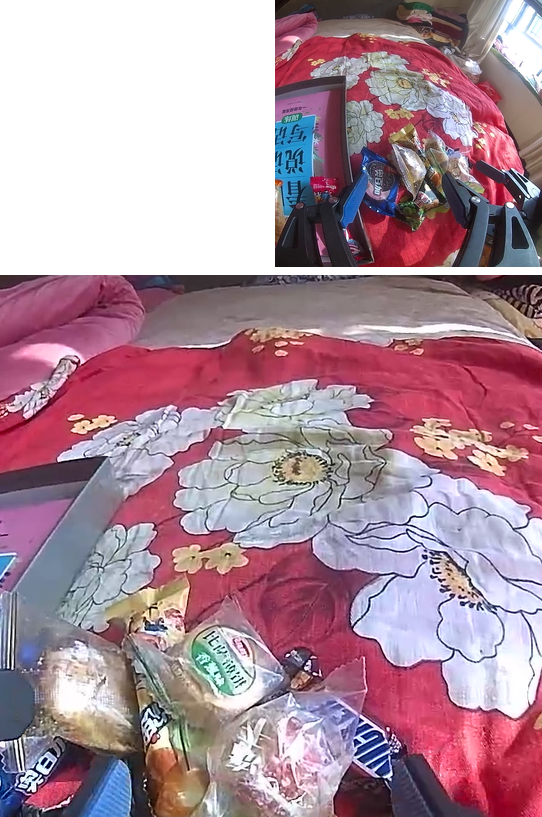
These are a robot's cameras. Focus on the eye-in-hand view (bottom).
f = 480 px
Can you tell how far the point at (417, 328) is from the camera? Reply in plain English. The point at (417, 328) lies at roughly 74.6cm from the camera.
Can you tell how far the point at (67, 698) is from the camera? Reply in plain English. The point at (67, 698) lies at roughly 14.3cm from the camera.
Can you tell how far the point at (438, 715) is from the camera? Reply in plain English. The point at (438, 715) lies at roughly 16.5cm from the camera.
Can you tell how far the point at (88, 543) is from the camera? Reply in plain English. The point at (88, 543) lies at roughly 29.5cm from the camera.
Can you tell how far the point at (346, 377) is from the camera? Reply in plain English. The point at (346, 377) lies at roughly 48.7cm from the camera.
